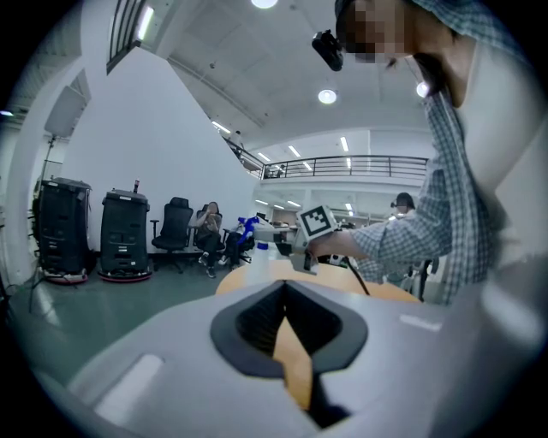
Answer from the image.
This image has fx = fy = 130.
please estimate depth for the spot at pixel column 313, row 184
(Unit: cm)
399.7 centimeters.
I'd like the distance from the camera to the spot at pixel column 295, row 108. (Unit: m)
4.101 meters.
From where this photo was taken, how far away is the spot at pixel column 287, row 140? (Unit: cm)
495.4 centimeters.
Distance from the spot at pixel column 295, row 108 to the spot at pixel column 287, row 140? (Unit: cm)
135.3 centimeters.
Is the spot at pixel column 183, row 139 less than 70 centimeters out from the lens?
Nope.
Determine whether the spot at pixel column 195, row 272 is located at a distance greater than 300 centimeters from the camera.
Nope.
